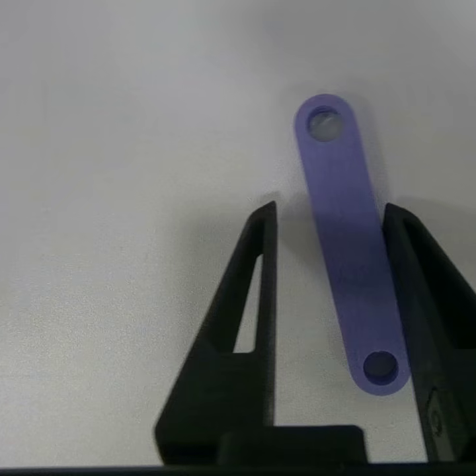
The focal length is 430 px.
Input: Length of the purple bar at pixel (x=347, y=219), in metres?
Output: 0.088 m.
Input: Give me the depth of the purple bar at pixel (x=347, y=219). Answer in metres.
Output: Roughly 0.122 m.
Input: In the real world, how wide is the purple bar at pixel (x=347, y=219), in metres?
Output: 0.017 m
